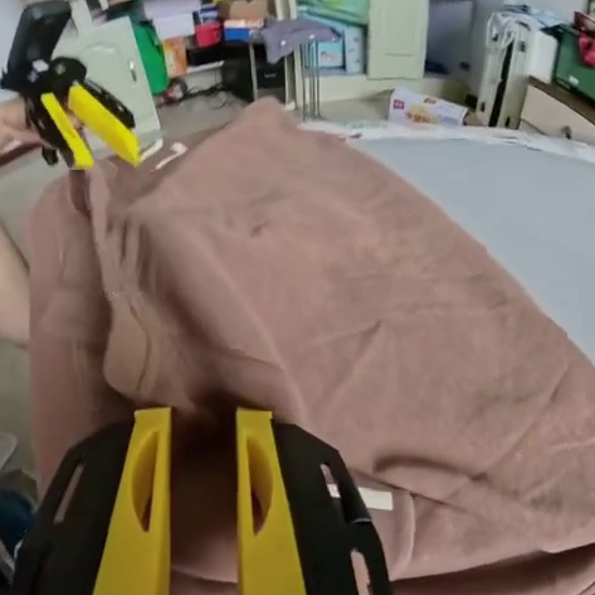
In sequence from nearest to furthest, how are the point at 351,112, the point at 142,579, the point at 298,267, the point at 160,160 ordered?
the point at 142,579 < the point at 298,267 < the point at 160,160 < the point at 351,112

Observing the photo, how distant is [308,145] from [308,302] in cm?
31.8

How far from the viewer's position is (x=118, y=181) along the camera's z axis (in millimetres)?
422

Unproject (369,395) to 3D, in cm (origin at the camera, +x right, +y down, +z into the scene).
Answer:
(5.2, 6.6, 24.7)

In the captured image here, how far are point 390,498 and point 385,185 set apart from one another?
0.36 m

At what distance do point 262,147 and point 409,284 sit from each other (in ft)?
0.99

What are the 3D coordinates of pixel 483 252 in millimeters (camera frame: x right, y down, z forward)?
(197, -58, 371)

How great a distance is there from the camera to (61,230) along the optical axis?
34.7cm

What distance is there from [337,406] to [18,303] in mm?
619

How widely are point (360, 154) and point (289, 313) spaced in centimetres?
33.1

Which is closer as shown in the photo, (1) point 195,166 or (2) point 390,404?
(2) point 390,404

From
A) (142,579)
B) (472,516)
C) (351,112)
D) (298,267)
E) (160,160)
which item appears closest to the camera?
(142,579)

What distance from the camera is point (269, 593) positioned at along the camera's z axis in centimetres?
5.1

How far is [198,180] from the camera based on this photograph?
0.42 metres

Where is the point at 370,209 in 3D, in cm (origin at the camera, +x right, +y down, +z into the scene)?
(8.2, -9.9, 40.6)

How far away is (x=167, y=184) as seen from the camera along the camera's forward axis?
0.40 m

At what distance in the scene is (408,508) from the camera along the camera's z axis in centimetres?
19.4

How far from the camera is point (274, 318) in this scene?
281 millimetres

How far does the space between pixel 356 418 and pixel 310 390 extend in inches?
1.45

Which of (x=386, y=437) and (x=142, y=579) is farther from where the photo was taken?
(x=386, y=437)

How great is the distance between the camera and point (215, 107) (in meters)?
2.26

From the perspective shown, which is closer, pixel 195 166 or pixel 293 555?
pixel 293 555

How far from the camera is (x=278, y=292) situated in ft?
0.98
